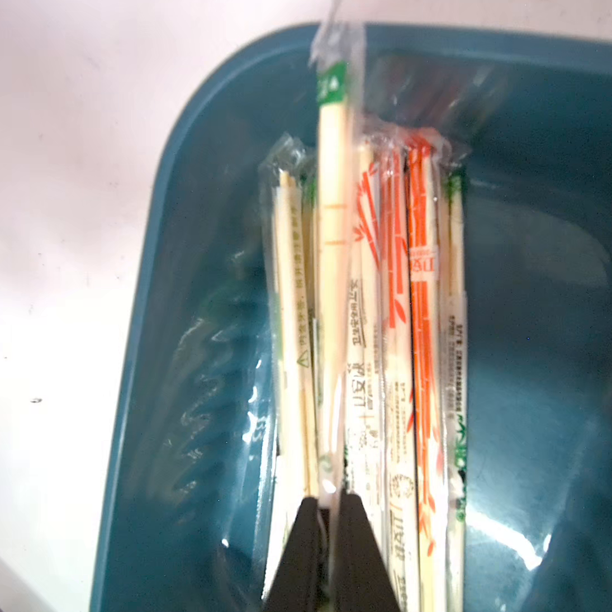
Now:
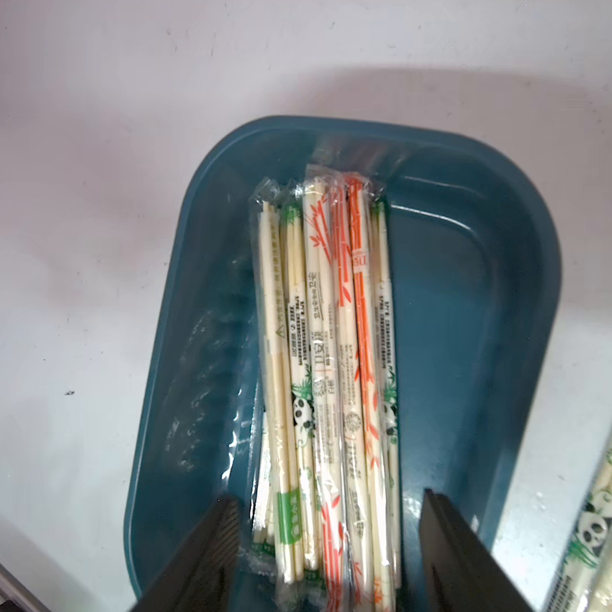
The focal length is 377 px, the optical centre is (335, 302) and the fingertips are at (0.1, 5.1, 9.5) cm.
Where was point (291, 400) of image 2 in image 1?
[316, 452]
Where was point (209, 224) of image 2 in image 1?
[199, 199]
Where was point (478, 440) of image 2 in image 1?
[596, 539]
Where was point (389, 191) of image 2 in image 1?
[472, 159]
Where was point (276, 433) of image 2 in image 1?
[295, 492]
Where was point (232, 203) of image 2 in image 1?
[232, 172]
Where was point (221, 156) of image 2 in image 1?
[218, 94]
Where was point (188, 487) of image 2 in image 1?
[178, 547]
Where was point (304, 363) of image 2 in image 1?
[336, 404]
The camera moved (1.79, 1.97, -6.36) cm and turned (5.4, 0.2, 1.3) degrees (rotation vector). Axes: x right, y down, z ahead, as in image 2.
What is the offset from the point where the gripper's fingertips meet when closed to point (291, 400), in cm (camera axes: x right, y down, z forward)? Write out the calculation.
Same point in image 1: (316, 452)
Lens distortion: small
Corrected for the turn = (316, 452) rotated by (-5.4, -0.2, -1.3) degrees = (318, 495)
Shift in y = 495 - 400 = 95 px
Pixels from centre = 495 - 302 = 193 px
Depth = (focal length * move down - pixels from centre * move ahead) / shift = (377 * 1.97 - 193 * (-6.36)) / 95 = (742.69 - (-1227.48)) / 95 = 1970.17 / 95 = 20.7 cm
Right of the camera ~ -2.4 cm
Down from the camera ~ 5.1 cm
Offset = (right, down, depth) - fingertips = (-2.4, 5.1, 20.7) - (0.1, 5.1, 9.5) = (-2.5, 0.0, 11.2) cm
Between the fingers? no
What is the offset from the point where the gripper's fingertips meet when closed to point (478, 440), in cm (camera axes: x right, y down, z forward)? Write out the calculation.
Same point in image 1: (596, 539)
Lens distortion: small
Corrected for the turn = (596, 539) rotated by (-5.4, -0.2, -1.3) degrees = (617, 585)
Shift in y = 585 - 440 = 145 px
Pixels from centre = 585 - 302 = 283 px
Depth = (focal length * move down - pixels from centre * move ahead) / shift = (377 * 1.97 - 283 * (-6.36)) / 145 = (742.69 - (-1799.88)) / 145 = 2542.57 / 145 = 17.5 cm
Right of the camera ~ 6.6 cm
Down from the camera ~ 6.0 cm
Offset = (right, down, depth) - fingertips = (6.6, 6.0, 17.5) - (0.1, 5.1, 9.5) = (6.5, 0.9, 8.0) cm
Between the fingers? no
